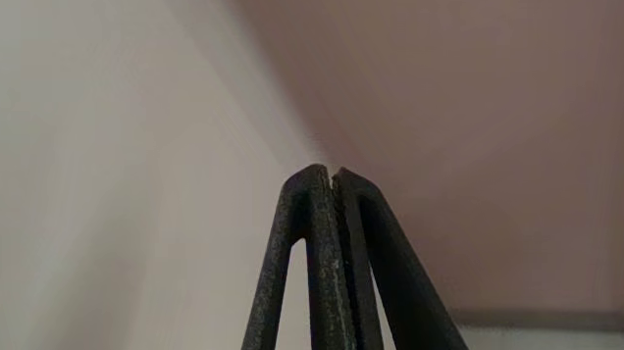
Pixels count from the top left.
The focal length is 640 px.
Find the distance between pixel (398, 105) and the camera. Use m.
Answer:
Roughly 0.541 m
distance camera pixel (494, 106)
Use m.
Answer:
Roughly 0.530 m
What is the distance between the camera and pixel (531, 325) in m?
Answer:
Roughly 0.878 m
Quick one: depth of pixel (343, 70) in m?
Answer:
Roughly 0.511 m
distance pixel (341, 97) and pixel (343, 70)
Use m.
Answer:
Roughly 0.035 m
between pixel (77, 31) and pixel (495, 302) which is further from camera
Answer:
Pixel (495, 302)
